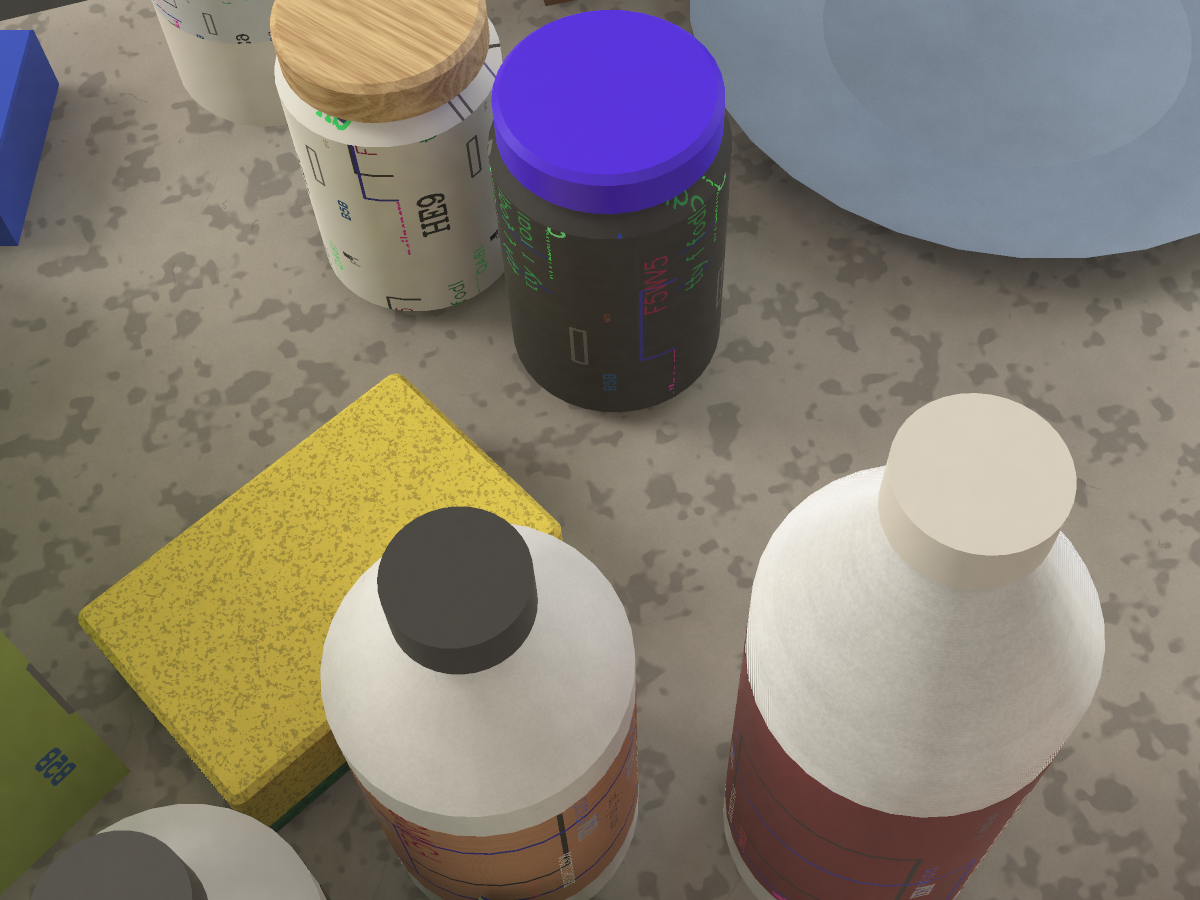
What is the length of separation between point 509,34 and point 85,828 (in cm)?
31.0

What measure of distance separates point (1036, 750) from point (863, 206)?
0.251m

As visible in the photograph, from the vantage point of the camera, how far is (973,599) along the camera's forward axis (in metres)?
0.258

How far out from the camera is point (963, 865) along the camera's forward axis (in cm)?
34.1

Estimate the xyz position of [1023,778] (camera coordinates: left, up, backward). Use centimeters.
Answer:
(-8.0, -6.2, -29.0)

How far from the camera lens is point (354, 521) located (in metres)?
0.422

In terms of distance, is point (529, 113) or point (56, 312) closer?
point (529, 113)

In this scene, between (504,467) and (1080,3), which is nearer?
(504,467)

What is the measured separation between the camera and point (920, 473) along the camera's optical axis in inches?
9.74

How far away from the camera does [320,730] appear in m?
0.393

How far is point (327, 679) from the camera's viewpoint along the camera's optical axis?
0.327m

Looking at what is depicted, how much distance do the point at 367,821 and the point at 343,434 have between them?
10.7 cm

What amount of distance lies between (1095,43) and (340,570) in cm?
32.8

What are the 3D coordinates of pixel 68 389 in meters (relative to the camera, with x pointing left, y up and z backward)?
(0.169, 0.019, -0.487)

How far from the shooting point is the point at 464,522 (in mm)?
299

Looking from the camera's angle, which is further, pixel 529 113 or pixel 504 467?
pixel 504 467

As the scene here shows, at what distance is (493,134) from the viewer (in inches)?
16.24
